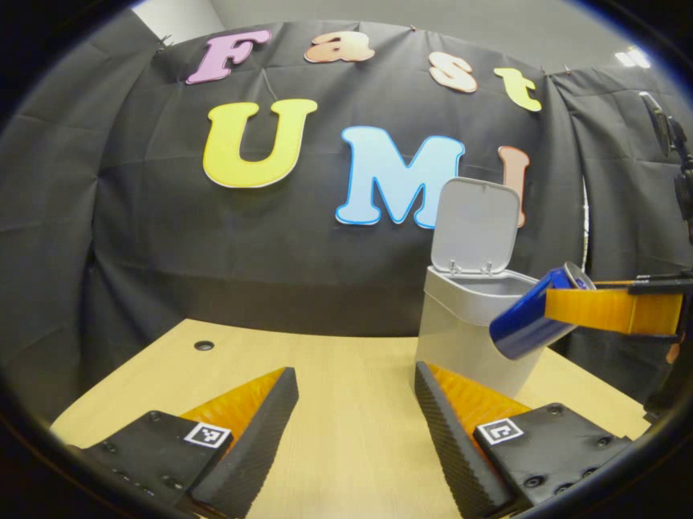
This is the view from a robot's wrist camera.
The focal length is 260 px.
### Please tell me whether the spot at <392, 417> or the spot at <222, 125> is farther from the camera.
the spot at <222, 125>

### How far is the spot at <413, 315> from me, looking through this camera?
74.7 cm

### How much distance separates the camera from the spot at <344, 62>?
55.2 cm

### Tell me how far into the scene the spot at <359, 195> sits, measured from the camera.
63.6 cm

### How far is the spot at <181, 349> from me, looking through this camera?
54.6 cm

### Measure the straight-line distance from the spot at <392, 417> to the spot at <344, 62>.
102.3 cm

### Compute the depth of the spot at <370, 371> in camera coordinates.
56.9 cm

